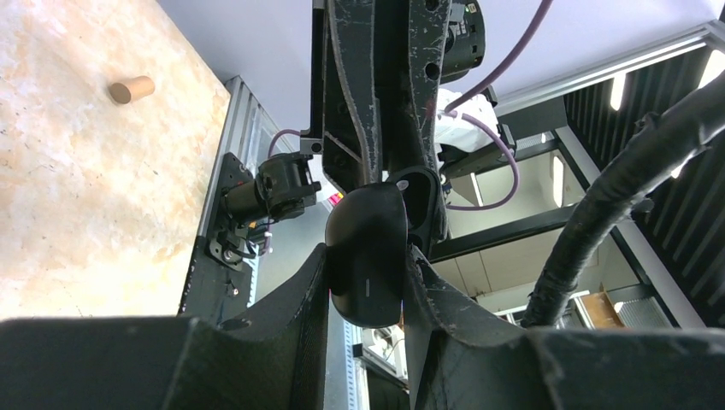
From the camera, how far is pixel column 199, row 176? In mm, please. 535
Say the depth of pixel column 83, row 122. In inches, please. 14.9
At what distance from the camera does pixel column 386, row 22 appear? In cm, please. 17.9
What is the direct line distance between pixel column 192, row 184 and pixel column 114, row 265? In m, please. 0.176
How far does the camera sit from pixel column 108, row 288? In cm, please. 35.0
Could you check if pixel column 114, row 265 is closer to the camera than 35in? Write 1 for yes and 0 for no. 1
